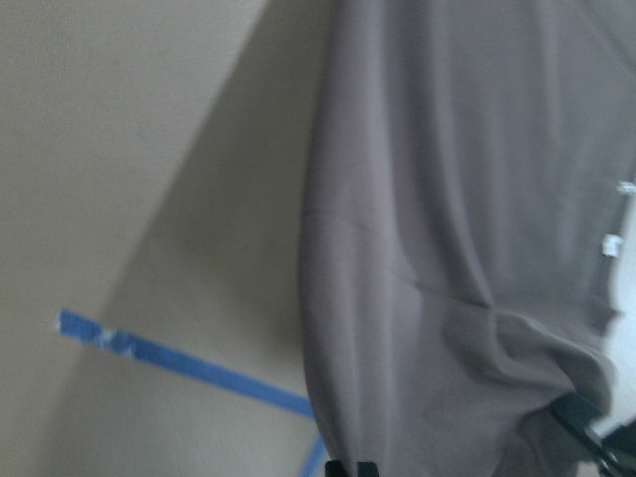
**Question:** I want to know how far the spot at (x=34, y=93) is from the camera. Report lengths in inches.
**Answer:** Approximately 7.4 inches

**Question:** Could you tell me how far apart the spot at (x=410, y=44) and the spot at (x=486, y=182) really are in inches?
**Answer:** Approximately 4.0 inches

**Question:** How far does the camera sit from the spot at (x=60, y=57) in inches?
**Answer:** Approximately 7.5 inches

**Question:** what is the distance from camera to the spot at (x=486, y=182) minus the distance to the spot at (x=27, y=152)
Report lengths in inches.
**Answer:** Approximately 4.7 inches

**Question:** Do you think the spot at (x=34, y=246) or the spot at (x=251, y=379) is closer to the camera?
**Answer:** The spot at (x=34, y=246)

**Question:** Say the depth of the spot at (x=410, y=44). Report lengths in inches.
**Answer:** Approximately 10.6 inches

